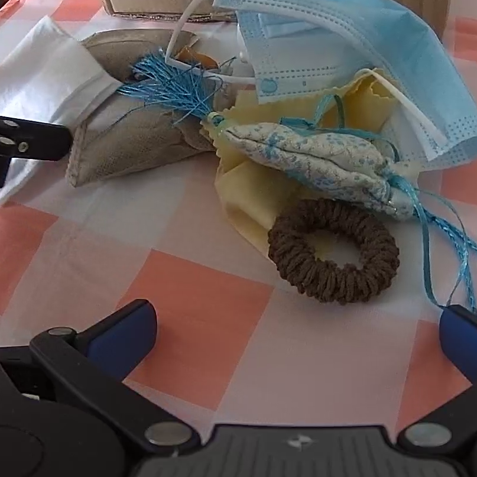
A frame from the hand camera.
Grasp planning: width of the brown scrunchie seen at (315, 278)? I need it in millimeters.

roughly 48 mm

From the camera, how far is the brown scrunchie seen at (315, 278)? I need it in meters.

I'd estimate 0.151 m.

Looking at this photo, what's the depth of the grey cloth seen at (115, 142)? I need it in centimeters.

Around 19.6 cm.

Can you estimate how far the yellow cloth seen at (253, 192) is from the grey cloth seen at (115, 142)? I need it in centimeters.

Best guess: 7.7 cm.

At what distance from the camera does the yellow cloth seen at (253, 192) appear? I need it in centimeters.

Close to 17.7 cm.

